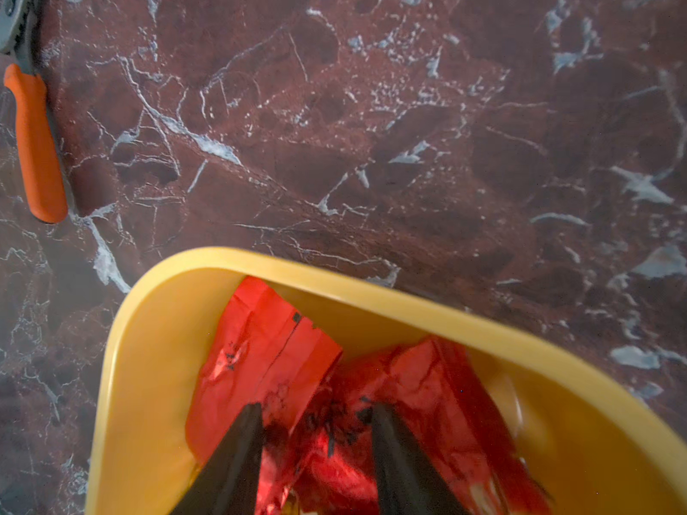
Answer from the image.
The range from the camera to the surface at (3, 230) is 21.4cm.
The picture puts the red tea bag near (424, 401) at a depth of 10.1cm.
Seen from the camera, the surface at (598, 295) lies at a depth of 11.6cm.
